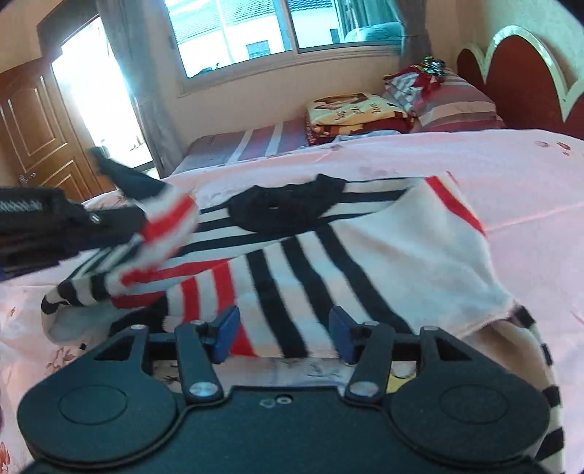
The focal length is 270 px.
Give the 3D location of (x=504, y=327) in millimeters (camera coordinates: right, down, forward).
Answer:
(162, 59, 150)

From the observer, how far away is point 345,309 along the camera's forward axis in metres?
0.210

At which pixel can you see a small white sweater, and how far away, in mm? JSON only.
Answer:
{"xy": [401, 255], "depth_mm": 234}

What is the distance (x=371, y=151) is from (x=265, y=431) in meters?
0.453

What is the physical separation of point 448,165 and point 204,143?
170.0 cm

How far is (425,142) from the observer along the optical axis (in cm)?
42.2

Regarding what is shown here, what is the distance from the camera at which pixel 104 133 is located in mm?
3006

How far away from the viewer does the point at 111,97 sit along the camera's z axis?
256.3cm

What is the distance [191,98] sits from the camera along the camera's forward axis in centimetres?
164.9

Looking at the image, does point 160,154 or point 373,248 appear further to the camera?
point 160,154

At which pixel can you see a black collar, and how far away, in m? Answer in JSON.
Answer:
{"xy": [285, 208], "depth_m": 0.338}

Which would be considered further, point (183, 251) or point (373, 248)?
point (183, 251)

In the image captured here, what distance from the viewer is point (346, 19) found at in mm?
1618

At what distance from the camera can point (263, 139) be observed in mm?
1509

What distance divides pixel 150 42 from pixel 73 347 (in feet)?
6.755

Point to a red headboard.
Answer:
(518,73)

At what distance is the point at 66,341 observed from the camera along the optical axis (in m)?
0.237

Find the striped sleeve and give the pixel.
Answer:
(160,233)

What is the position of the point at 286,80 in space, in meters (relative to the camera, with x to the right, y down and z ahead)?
(-0.008, -1.121, 1.566)

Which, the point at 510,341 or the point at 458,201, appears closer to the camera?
the point at 510,341

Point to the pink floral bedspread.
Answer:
(529,190)

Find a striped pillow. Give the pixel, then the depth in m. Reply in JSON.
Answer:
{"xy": [456, 98], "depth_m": 0.944}

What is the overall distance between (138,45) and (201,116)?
2.497 feet
